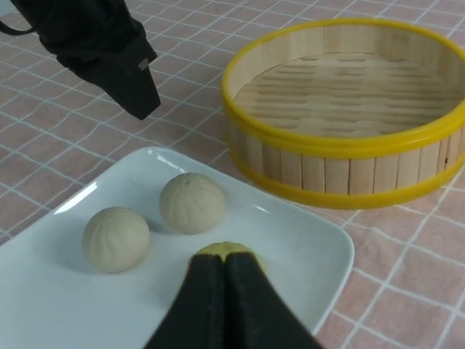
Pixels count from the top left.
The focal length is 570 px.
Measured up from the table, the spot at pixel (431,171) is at 2.2cm.
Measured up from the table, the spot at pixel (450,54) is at 6.0cm.
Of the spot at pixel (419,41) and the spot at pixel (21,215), the spot at pixel (21,215) is lower.
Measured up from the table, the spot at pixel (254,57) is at 6.4cm.
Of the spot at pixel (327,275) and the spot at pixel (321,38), the spot at pixel (327,275) is lower.
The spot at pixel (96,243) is 3.9cm above the table.
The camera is 33.7cm above the table.
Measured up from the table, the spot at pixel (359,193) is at 1.6cm.
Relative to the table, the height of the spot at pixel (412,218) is 0.0cm.
